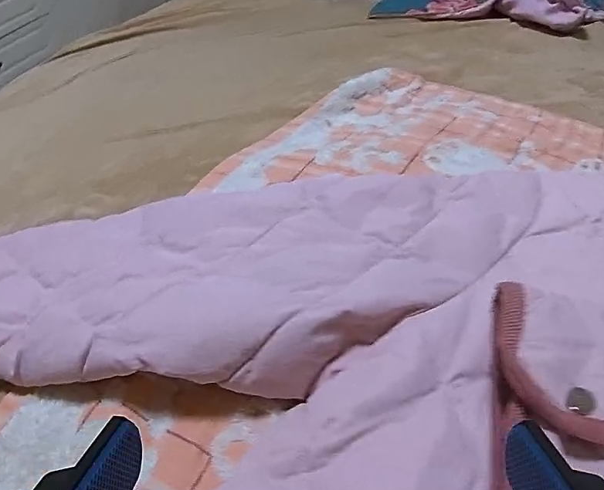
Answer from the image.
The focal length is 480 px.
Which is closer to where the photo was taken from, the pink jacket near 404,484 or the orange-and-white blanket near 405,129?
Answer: The pink jacket sits closer.
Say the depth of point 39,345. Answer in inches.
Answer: Its depth is about 9.8 inches.
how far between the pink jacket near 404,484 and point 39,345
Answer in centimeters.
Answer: About 21.8 centimeters, straight-line.
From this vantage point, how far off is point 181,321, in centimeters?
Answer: About 23.3 centimeters.
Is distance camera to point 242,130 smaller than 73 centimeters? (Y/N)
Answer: Y
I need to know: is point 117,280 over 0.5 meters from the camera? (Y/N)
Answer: N
